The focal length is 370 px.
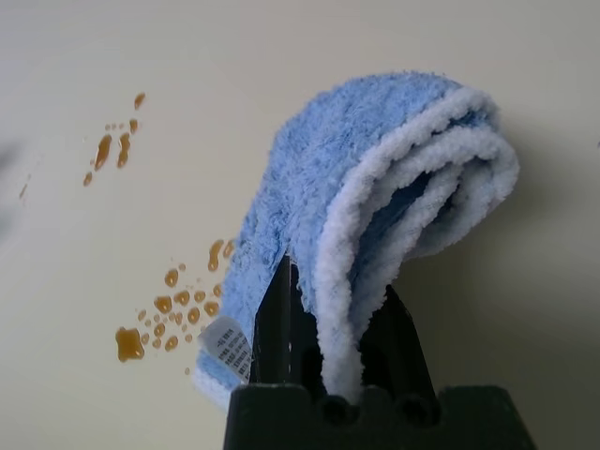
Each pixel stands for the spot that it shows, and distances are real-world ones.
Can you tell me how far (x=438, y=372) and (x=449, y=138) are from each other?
0.106 m

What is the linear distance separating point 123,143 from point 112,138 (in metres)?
0.021

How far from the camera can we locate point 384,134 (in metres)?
0.079

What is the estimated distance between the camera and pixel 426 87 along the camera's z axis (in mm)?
83

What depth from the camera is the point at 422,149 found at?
78mm

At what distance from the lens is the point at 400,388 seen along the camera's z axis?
7.0 cm

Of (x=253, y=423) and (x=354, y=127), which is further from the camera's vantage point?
(x=354, y=127)

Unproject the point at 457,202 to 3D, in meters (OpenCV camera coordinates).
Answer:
(0.042, -0.006, 0.094)

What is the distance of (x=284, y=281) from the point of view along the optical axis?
0.295 ft

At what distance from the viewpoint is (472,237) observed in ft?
0.504

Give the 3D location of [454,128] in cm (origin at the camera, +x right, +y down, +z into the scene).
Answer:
(3.4, -2.1, 7.9)

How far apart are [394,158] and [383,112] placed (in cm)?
1.5

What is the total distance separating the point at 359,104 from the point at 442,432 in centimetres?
7.3

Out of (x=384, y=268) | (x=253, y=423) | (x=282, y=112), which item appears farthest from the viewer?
(x=282, y=112)

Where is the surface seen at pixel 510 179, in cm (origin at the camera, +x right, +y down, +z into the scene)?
(5.1, -1.1, 8.6)

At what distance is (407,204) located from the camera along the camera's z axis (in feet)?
0.287

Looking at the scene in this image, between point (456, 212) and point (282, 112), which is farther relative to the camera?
point (282, 112)

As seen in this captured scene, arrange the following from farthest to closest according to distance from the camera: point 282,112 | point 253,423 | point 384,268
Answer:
1. point 282,112
2. point 384,268
3. point 253,423

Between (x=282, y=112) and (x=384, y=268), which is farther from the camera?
(x=282, y=112)

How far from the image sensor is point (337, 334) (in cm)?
7.2

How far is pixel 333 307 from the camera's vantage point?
72mm

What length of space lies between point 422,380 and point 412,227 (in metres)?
0.033

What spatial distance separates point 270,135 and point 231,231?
6.1cm
